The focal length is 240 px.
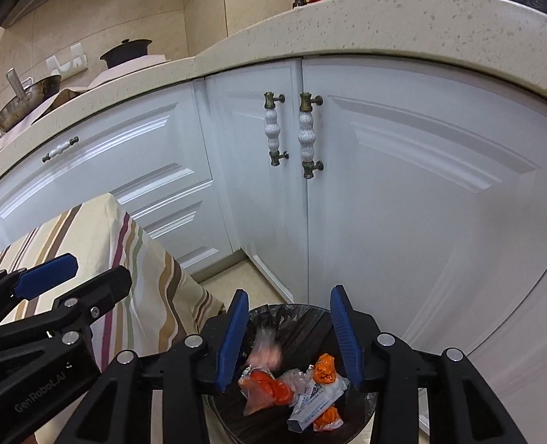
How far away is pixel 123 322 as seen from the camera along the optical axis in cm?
23.0

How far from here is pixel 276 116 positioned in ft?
1.068

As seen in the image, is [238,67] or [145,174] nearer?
[238,67]

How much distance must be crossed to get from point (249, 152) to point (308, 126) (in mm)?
246

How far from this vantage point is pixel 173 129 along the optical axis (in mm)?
575

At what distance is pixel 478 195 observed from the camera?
14.8 centimetres

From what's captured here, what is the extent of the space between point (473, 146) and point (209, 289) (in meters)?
0.932

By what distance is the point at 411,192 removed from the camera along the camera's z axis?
21.5 centimetres

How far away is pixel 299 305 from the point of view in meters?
0.405

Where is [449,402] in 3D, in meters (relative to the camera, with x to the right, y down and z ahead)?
(0.050, 0.052, 0.039)

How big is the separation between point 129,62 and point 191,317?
777 mm

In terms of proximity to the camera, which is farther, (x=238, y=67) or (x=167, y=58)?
(x=167, y=58)

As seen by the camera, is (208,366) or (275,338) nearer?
(208,366)

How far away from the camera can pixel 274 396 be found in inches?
12.10

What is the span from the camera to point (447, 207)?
18.3cm

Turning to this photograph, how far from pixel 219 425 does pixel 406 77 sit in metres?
0.557

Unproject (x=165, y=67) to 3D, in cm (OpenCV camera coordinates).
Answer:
(-27.4, -38.5, 45.6)

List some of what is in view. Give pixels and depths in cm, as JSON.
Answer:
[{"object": "white packet", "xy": [313, 403], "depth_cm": 31.0}]
